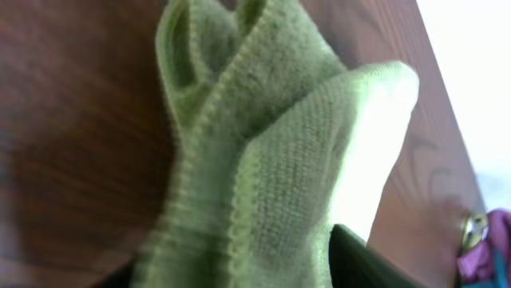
In gripper-forward terms, how far away is the cloth at pixel (275, 112) from the tips?
a: 1.3 inches
b: 2.8 inches
Answer:
a: 1.3 inches
How far is the cloth at pixel (275, 112) displaced sideways from the gripper fingers?
Answer:
0.3 inches right.
